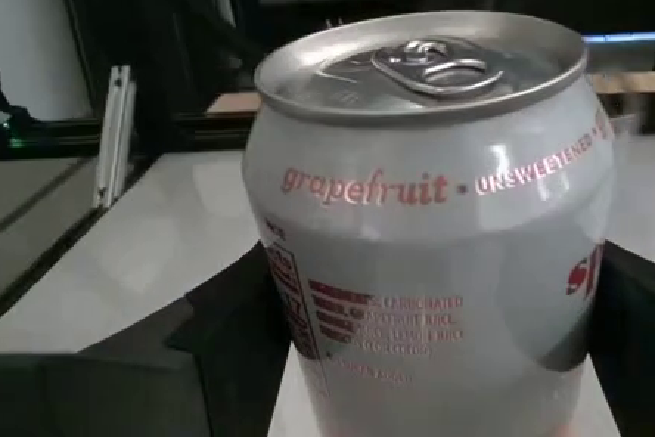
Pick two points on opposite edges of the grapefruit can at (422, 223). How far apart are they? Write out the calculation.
Real span ≈ 5.8 cm
Opposite edges: (257, 223), (607, 223)
Span in the image = 607 − 257 = 350 px
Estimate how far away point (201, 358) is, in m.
0.060
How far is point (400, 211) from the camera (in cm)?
6.7
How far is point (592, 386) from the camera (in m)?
0.263
